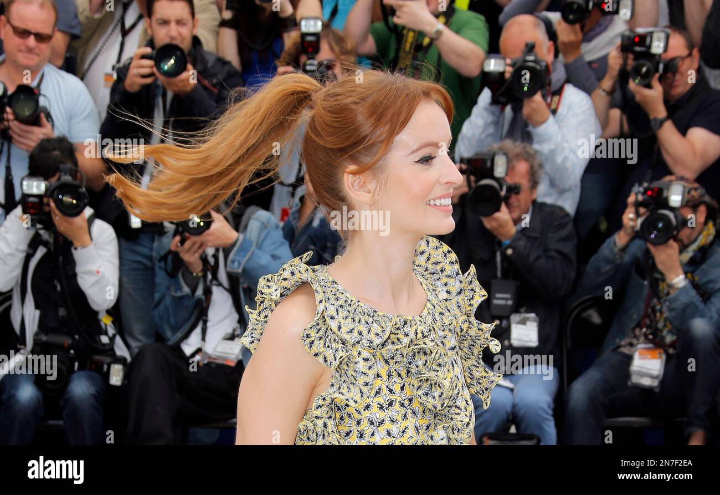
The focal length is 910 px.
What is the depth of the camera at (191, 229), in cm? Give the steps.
Edges: (175, 234), (212, 218)
Actual span ≈ 17.9 cm
Apparent span = √((212 - 175)² + (234 - 218)²) = 40 px
Depth = focal length × actual span / apparent span = 910 × 17.9 / 40 = 407.2 cm
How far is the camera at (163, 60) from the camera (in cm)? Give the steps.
Edges: (153, 49), (180, 74)
Actual span ≈ 17.7 cm
Apparent span = √((180 - 153)² + (74 - 49)²) = 37 px
Depth = focal length × actual span / apparent span = 910 × 17.7 / 37 = 435.3 cm
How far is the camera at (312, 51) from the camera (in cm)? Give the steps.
Edges: (318, 18), (321, 83)
Actual span ≈ 31.6 cm
Apparent span = √((321 - 318)² + (83 - 18)²) = 65 px
Depth = focal length × actual span / apparent span = 910 × 31.6 / 65 = 442.4 cm
